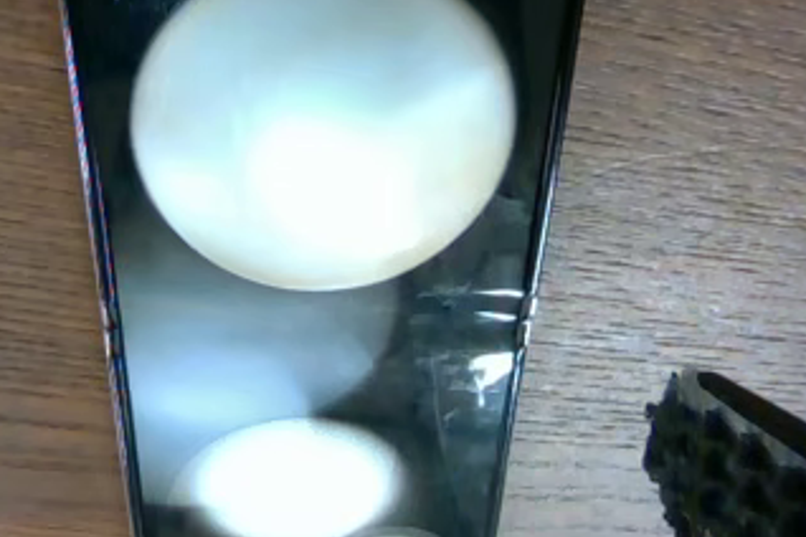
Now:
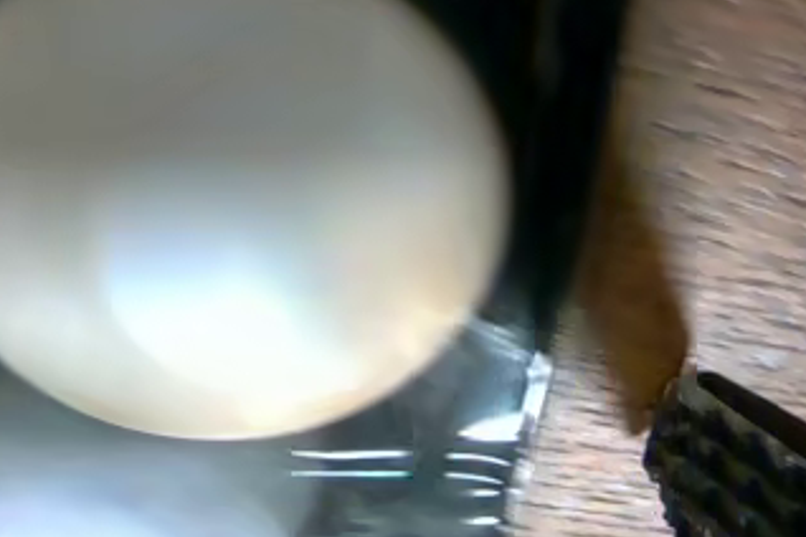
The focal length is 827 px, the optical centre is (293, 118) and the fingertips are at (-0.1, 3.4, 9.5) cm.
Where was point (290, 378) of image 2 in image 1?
[382, 237]
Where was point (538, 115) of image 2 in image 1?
[535, 56]
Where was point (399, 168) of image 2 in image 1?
[449, 91]
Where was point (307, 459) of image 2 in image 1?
[385, 304]
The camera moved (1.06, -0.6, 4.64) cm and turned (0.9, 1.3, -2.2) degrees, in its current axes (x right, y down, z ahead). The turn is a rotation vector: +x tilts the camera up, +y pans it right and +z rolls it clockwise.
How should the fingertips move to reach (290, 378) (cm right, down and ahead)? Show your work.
In image 1: (382, 237)
Lens distortion: small
Without the rotation = (382, 237) rotated by (-0.9, -1.3, 2.2) degrees = (358, 253)
Shift in y = 253 - 378 = -125 px
Pixels from centre = 253 - 118 = 135 px
Depth = (focal length · move down - pixels from centre · move ahead) / shift = (827 · (-0.6) - 135 · 4.64) / (-125) = (-496.2 - 626.4) / (-125) = -1122.6 / (-125) = 9.0 cm
Right of the camera = (x - centre x) · depth / focal length = (290 - 293) · 9.0 / 827 = 0.0 cm
Down from the camera = (y - centre y) · depth / focal length = (378 - 118) · 9.0 / 827 = 2.8 cm
From the fingertips = (right, down, depth) - fingertips = (0.0, 2.8, 9.0) - (-0.1, 3.4, 9.5) = (0.1, -0.6, -0.5) cm
If I closed now, would that point be between the fingertips? yes
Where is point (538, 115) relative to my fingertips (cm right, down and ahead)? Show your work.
In image 1: (535, 56)
Lens distortion: small
Without the rotation = (535, 56) rotated by (-0.9, -1.3, 2.2) degrees = (516, 78)
Shift in y = 78 - 115 = -37 px
Pixels from centre = 78 - 118 = -40 px
Depth = (focal length · move down - pixels from centre · move ahead) / shift = (827 · (-0.6) - (-40) · 4.64) / (-37) = (-496.2 - (-185.6)) / (-37) = -310.6 / (-37) = 8.4 cm
Right of the camera = (x - centre x) · depth / focal length = (538 - 293) · 8.4 / 827 = 2.5 cm
Down from the camera = (y - centre y) · depth / focal length = (115 - 118) · 8.4 / 827 = 0.0 cm
From the fingertips = (right, down, depth) - fingertips = (2.5, 0.0, 8.4) - (-0.1, 3.4, 9.5) = (2.6, -3.4, -1.1) cm
If I closed now, would that point be between the fingertips? no
